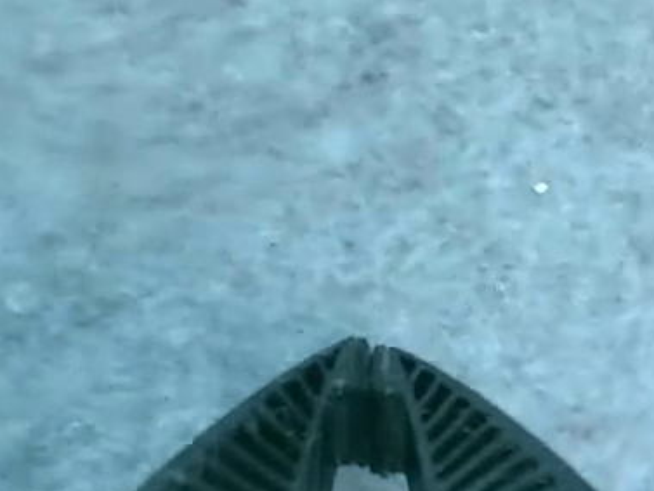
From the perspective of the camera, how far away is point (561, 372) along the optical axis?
0.407 ft

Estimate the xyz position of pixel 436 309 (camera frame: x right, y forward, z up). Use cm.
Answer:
(1.8, 12.5, -1.0)

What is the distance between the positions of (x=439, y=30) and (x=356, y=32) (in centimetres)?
1.4

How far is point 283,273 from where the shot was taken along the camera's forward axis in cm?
12.6

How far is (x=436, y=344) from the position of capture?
125mm

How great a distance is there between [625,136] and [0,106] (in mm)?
99

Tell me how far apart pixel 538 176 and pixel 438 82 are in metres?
0.023

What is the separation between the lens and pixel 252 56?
0.126 m

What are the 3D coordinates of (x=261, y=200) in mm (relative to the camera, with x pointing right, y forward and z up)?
(-10, 126, 7)

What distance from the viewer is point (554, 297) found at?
124 millimetres

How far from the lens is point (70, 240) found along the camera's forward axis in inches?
4.97

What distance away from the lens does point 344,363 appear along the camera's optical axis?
0.115 meters

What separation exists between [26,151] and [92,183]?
1.1 cm

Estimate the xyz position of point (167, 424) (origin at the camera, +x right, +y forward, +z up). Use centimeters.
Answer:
(-2.4, 12.5, -2.7)

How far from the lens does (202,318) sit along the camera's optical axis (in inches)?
4.95

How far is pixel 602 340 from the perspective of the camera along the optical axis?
12.4cm

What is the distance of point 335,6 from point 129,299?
0.056 metres

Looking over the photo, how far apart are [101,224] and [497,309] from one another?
0.063 meters
